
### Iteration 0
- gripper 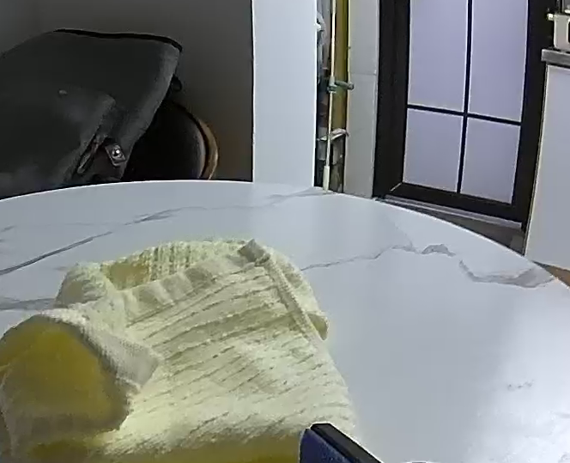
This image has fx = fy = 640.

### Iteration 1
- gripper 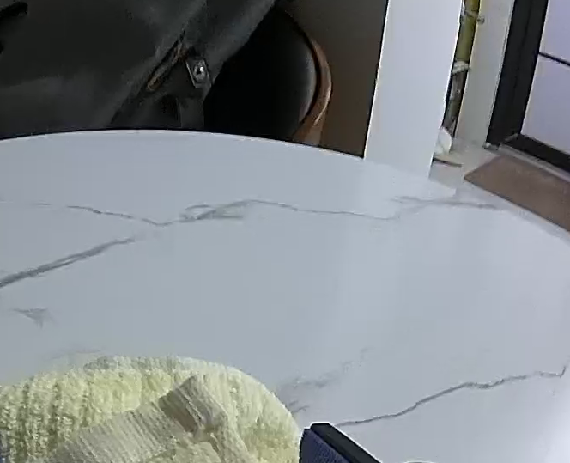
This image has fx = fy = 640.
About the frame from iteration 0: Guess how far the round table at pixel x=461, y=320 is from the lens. ~37.7 centimetres
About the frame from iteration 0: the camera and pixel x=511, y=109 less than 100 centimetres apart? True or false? false
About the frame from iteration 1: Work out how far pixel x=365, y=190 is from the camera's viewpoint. ~38.0 centimetres
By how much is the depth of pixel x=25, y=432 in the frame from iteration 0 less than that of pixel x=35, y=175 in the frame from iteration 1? 13.0 centimetres
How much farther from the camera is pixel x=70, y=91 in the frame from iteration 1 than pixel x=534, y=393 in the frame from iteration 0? 37.1 centimetres
